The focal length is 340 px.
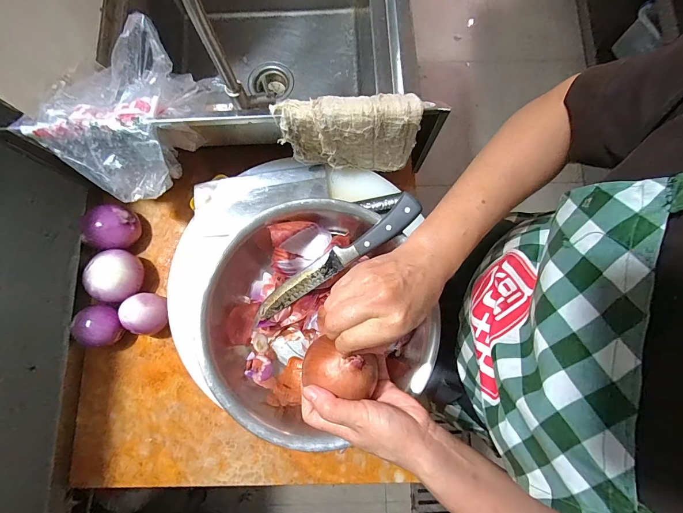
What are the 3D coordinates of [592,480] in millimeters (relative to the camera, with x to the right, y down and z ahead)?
(144, 128, 193)

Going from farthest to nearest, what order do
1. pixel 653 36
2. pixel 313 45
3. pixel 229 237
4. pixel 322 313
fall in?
pixel 653 36, pixel 313 45, pixel 229 237, pixel 322 313

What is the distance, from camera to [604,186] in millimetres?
227

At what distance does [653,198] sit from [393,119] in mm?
283

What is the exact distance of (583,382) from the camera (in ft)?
0.667

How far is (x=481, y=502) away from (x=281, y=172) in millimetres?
468

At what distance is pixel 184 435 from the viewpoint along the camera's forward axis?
0.549m

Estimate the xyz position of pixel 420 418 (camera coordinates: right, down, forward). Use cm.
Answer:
(7.0, 14.3, 29.9)

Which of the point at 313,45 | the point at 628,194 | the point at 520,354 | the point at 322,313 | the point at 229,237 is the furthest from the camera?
the point at 313,45

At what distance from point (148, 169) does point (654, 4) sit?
1.676 meters

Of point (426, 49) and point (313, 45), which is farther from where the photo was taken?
point (426, 49)

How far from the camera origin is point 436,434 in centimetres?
29.6

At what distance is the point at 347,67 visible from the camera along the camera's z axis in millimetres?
806

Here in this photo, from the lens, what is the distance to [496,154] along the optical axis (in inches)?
12.36

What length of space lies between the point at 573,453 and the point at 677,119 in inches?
9.28

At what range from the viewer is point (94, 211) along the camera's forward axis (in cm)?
54.2

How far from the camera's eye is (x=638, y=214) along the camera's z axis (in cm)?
20.1

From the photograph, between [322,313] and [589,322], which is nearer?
[589,322]

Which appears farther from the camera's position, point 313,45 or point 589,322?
point 313,45

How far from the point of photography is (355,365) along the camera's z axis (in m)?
0.297

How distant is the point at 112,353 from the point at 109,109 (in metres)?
0.385

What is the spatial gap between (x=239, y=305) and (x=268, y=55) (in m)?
0.638

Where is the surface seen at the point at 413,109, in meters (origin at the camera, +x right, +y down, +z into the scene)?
(0.088, -0.178, 0.410)
